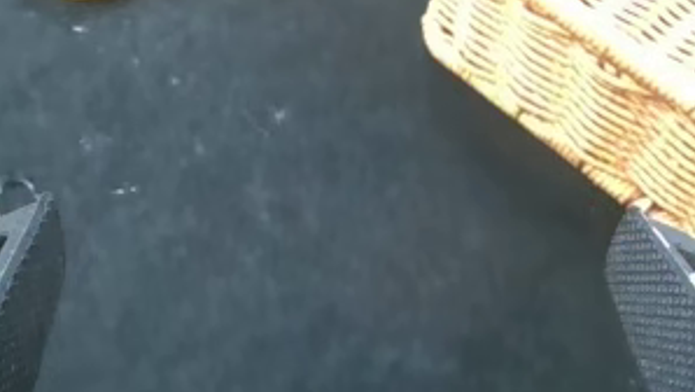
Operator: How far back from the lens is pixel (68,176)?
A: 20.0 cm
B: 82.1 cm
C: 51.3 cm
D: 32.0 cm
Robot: D: 32.0 cm
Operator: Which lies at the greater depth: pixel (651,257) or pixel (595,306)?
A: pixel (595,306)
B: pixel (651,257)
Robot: A: pixel (595,306)
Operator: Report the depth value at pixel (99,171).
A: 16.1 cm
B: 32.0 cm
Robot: B: 32.0 cm
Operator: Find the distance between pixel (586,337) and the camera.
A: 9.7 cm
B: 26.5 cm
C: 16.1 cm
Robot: B: 26.5 cm
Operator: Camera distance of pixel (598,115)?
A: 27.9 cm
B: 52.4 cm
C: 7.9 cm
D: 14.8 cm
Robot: A: 27.9 cm
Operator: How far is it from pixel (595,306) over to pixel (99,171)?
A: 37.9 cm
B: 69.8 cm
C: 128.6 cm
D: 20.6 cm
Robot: D: 20.6 cm
